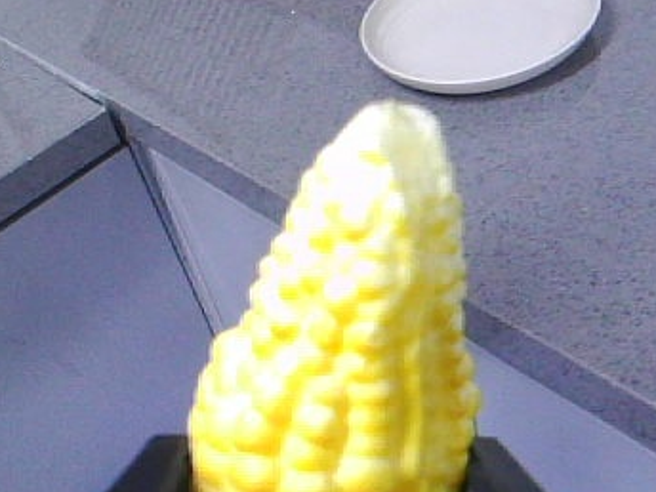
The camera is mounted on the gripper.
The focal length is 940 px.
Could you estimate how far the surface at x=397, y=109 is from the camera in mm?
106
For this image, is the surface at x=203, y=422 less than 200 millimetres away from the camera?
yes
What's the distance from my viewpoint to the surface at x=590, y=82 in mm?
737
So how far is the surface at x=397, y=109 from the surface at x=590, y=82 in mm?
670
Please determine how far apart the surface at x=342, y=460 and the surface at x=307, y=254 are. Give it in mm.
22
